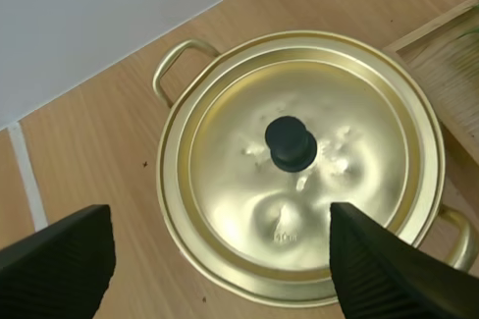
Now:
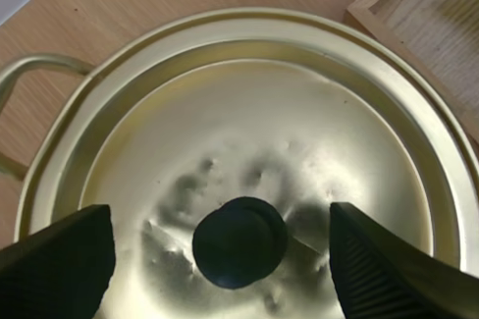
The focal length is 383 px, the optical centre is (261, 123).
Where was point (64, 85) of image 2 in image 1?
[187, 80]
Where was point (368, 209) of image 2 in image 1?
[368, 146]
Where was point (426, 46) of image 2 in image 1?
[435, 82]
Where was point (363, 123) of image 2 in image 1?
[374, 100]
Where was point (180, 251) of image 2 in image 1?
[252, 153]
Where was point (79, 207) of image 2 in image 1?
[198, 127]
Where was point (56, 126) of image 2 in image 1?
[196, 79]
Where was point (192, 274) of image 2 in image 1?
[258, 166]
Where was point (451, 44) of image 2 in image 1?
[453, 83]
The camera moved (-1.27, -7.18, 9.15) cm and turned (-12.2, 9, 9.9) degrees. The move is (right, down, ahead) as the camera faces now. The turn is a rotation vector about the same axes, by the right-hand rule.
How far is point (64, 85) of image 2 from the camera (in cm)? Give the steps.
In image 1: (187, 80)
Lens distortion: small
Without the rotation = (187, 80) rotated by (12.2, -9, -9.9) degrees = (103, 11)
Parallax in y = 11 - 85 = -74 px
Pixels from centre = 11 - 123 = -112 px
Depth = (focal length * move down - pixels from centre * move ahead) / parallax = (383 * (-7.18) - (-112) * 9.15) / (-74) = (-2749.94 - (-1024.8)) / (-74) = -1725.14 / (-74) = 23.3 cm
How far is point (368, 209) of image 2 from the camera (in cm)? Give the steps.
In image 1: (368, 146)
Lens distortion: small
Without the rotation = (368, 146) rotated by (12.2, -9, -9.9) degrees = (302, 51)
Parallax in y = 51 - 209 = -158 px
Pixels from centre = 51 - 123 = -72 px
Depth = (focal length * move down - pixels from centre * move ahead) / parallax = (383 * (-7.18) - (-72) * 9.15) / (-158) = (-2749.94 - (-658.8)) / (-158) = -2091.14 / (-158) = 13.2 cm
